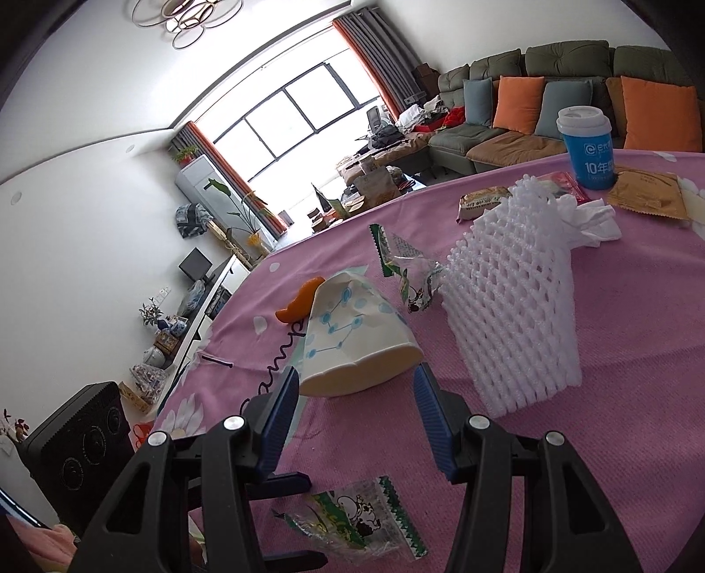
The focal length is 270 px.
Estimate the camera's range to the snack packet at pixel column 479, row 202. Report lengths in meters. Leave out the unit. 0.22
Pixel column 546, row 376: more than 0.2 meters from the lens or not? No
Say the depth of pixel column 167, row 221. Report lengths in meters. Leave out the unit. 2.33
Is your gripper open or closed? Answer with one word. Open
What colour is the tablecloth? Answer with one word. Pink
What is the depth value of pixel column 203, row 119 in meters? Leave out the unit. 2.68
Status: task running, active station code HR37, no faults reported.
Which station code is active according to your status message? Station code HR37
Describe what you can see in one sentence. A gripper reaches over a cloth-covered table holding a crumpled paper cup, a white foam net, snack wrappers and a lidded blue cup, with a living room with a sofa and a bright window behind.
